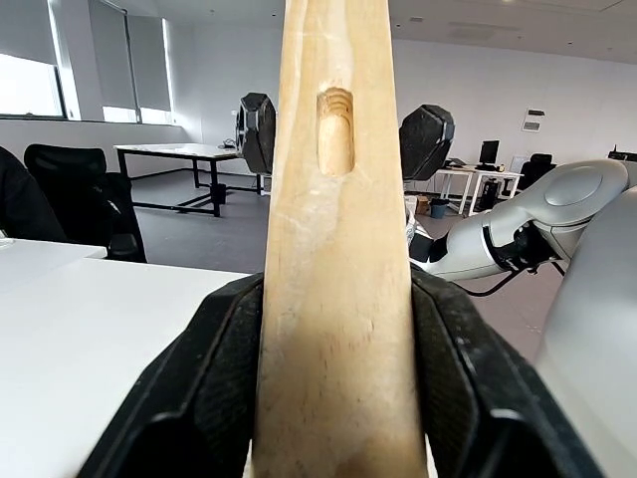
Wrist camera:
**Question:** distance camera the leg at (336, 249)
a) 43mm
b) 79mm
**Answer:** b

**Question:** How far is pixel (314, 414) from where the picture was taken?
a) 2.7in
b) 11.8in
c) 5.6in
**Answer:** a

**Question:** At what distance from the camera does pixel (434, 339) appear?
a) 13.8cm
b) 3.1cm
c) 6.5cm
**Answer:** c

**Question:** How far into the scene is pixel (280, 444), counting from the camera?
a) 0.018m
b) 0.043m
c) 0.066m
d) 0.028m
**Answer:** c

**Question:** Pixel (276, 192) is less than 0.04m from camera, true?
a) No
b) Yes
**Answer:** a

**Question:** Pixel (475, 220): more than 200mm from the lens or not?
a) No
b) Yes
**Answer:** b

